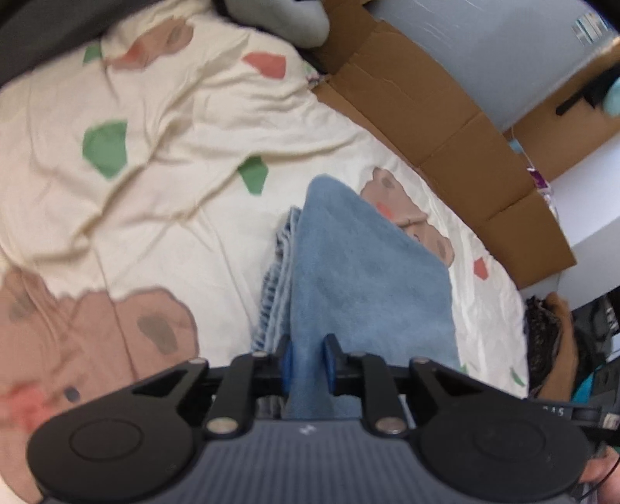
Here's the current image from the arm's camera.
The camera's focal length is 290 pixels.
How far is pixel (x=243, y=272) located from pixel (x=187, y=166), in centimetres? 12.1
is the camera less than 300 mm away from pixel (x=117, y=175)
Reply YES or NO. YES
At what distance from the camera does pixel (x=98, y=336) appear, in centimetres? 15.3
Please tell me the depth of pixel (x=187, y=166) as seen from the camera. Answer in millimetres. 249
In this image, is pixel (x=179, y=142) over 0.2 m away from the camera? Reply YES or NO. YES
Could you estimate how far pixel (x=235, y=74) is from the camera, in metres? 0.307
